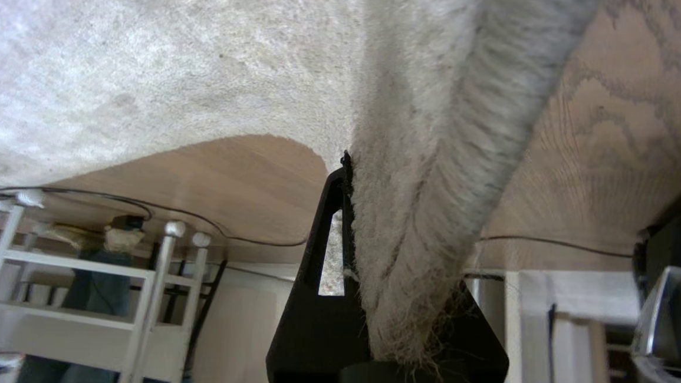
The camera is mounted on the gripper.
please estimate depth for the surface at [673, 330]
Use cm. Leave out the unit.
47.3
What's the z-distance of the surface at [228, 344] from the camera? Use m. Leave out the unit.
1.748
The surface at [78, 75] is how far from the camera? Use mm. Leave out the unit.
382
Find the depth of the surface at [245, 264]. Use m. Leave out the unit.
1.827
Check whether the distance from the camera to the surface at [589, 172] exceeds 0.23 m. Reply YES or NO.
YES
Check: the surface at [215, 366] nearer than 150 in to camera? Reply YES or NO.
YES
